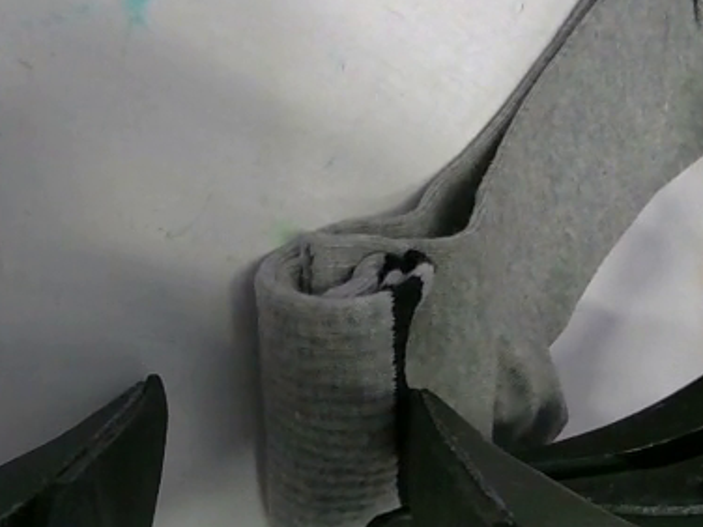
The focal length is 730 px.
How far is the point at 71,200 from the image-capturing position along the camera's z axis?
0.420 ft

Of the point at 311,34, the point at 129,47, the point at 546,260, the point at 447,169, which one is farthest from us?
the point at 546,260

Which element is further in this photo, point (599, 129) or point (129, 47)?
point (599, 129)

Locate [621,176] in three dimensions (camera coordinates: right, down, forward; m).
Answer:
(0.084, -0.027, 0.233)

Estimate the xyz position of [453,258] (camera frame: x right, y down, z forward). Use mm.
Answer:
(23, -1, 173)

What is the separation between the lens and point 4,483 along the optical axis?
88 millimetres

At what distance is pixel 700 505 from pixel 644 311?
0.14 m

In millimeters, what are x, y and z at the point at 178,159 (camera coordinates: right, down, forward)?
(-33, -20, 140)

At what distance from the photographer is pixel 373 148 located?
17.3 cm

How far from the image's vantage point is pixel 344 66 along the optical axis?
6.34 inches

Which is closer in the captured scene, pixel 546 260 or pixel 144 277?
pixel 144 277

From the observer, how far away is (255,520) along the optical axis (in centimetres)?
17.8

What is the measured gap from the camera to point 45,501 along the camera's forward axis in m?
0.08

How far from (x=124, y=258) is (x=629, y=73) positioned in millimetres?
161

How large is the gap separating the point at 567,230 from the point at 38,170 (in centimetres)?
15.4

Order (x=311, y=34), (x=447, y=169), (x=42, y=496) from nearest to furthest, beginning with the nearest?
(x=42, y=496) → (x=311, y=34) → (x=447, y=169)

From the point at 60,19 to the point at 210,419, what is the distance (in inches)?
3.41

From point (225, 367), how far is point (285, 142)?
50 mm

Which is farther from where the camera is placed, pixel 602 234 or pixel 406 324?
pixel 602 234

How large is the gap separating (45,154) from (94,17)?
0.02 meters

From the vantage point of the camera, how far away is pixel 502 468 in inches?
3.90

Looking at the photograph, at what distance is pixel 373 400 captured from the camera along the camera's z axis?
0.15 metres

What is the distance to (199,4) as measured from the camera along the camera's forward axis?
0.14m
